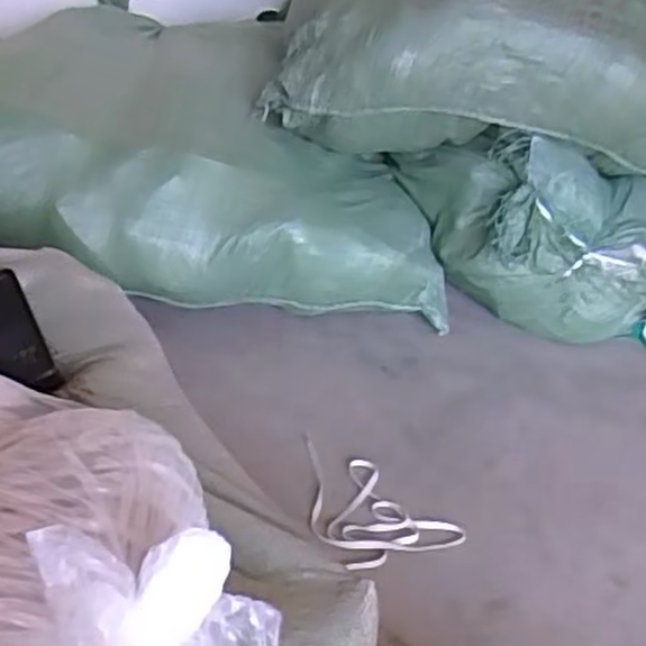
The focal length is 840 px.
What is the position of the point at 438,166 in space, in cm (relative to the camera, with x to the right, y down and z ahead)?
(20.3, -27.4, 144.9)

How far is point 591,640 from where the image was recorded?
0.881 meters

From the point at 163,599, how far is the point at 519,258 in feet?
3.093

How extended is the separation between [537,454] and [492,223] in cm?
37.6

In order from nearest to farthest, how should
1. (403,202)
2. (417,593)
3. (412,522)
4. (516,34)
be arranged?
(417,593) < (412,522) < (516,34) < (403,202)

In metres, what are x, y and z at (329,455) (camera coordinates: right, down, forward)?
(0.009, 0.172, 1.103)

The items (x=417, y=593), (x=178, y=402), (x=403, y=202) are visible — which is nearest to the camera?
(x=178, y=402)

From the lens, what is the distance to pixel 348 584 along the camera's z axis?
2.098 ft

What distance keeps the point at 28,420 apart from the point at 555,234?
928 mm

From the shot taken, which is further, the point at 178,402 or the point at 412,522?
the point at 412,522

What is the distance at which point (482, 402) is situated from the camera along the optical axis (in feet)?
4.118

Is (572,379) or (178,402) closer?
(178,402)

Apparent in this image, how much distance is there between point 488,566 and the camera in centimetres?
95.7

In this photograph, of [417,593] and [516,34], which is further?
[516,34]

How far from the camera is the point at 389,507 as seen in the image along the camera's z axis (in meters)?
1.030

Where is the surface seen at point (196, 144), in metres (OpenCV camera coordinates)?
(-0.209, -0.294, 1.371)

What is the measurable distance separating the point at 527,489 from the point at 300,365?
380 mm

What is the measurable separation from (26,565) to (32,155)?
92.8 centimetres

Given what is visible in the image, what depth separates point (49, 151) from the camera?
123.9 cm

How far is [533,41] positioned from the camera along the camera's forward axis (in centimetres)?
126.5

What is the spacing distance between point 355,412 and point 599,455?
34.2 cm

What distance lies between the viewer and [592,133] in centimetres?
134.4

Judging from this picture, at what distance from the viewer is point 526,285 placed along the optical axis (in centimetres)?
139.1
